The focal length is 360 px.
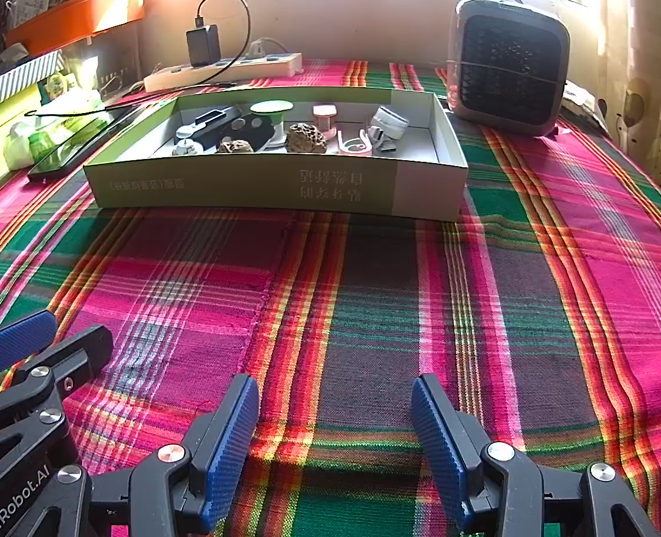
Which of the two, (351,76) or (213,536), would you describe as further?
(351,76)

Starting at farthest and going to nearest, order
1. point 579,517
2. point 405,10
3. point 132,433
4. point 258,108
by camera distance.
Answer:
point 405,10 > point 258,108 > point 132,433 > point 579,517

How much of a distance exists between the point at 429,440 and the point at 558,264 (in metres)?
0.138

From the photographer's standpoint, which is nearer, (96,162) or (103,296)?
(103,296)

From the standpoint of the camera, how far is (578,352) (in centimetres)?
13.1

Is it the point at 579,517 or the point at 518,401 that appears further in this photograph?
the point at 518,401

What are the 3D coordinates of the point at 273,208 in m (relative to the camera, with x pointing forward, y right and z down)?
(0.206, -0.032, -0.035)

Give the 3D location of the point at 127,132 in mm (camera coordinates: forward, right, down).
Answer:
(238, -158, -109)

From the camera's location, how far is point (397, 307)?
0.153m

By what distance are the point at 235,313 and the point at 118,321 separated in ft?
0.193

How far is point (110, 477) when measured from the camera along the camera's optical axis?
0.063m

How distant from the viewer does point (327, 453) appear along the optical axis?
105 millimetres

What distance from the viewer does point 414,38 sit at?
1.751ft

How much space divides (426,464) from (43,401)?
123 mm

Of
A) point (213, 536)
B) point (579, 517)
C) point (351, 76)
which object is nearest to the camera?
point (579, 517)

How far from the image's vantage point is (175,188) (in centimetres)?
20.1

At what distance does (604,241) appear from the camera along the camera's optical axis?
0.621 ft

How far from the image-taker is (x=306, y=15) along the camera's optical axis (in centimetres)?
53.3

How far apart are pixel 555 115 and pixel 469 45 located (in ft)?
0.344

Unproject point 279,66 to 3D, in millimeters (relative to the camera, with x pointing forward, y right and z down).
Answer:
(453, -72, -286)

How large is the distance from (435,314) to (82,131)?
0.461 metres

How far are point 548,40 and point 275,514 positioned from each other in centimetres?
38.2

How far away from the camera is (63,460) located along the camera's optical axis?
0.221 ft
